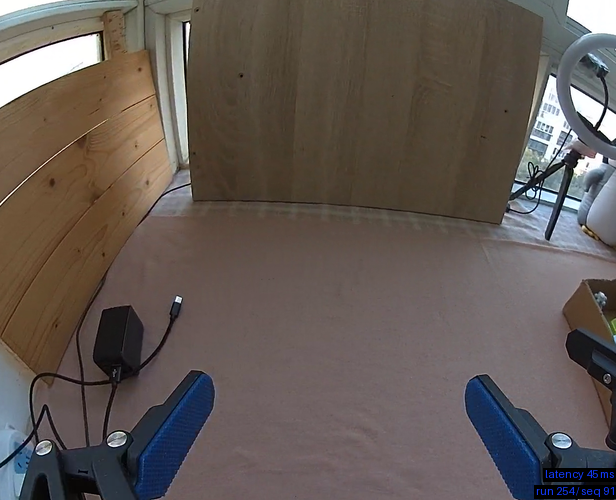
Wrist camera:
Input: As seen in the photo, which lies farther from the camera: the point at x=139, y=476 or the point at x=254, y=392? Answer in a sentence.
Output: Seen from the camera, of the point at x=139, y=476 and the point at x=254, y=392 the further one is the point at x=254, y=392.
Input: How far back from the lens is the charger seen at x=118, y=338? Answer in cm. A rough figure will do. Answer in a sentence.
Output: The z-distance from the camera to the charger seen at x=118, y=338 is 25 cm.
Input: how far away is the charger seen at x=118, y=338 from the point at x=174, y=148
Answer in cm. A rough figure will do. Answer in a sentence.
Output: distance from the point at x=174, y=148 to the charger seen at x=118, y=338 is roughly 44 cm
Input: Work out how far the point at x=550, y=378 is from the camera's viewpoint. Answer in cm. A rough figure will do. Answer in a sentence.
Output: From the viewpoint of this photo, the point at x=550, y=378 is 25 cm away.
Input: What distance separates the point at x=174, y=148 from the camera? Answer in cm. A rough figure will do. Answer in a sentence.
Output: Along the camera's viewing axis, the point at x=174, y=148 is 57 cm out.
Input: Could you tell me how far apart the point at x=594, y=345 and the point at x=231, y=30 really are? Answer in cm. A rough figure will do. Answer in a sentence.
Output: The estimated distance from the point at x=231, y=30 to the point at x=594, y=345 is 53 cm.
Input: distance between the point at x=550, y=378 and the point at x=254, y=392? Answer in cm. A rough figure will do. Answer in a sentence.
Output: The point at x=550, y=378 and the point at x=254, y=392 are 34 cm apart.
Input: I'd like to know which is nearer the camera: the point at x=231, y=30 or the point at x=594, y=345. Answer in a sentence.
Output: For the point at x=231, y=30 versus the point at x=594, y=345, closer to the camera is the point at x=594, y=345.
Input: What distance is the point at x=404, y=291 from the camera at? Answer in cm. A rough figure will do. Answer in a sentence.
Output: Measured from the camera, the point at x=404, y=291 is 36 cm away.
